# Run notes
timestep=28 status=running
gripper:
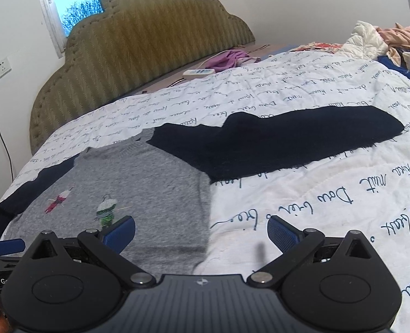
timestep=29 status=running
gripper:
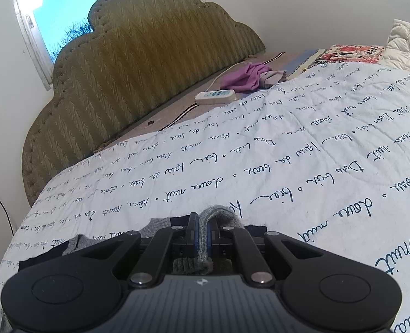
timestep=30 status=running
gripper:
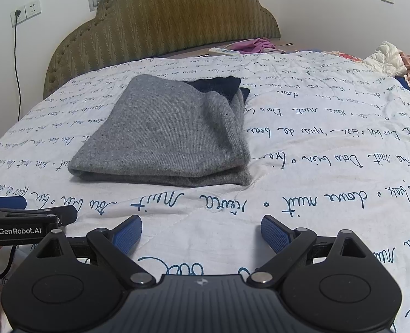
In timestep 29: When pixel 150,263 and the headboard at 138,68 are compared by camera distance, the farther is the headboard at 138,68.
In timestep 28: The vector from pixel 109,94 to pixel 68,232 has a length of 979 mm.
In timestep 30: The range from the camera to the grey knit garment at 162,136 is 223 mm.
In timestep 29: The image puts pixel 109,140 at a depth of 896 mm.
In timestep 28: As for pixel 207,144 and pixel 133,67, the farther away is pixel 133,67.
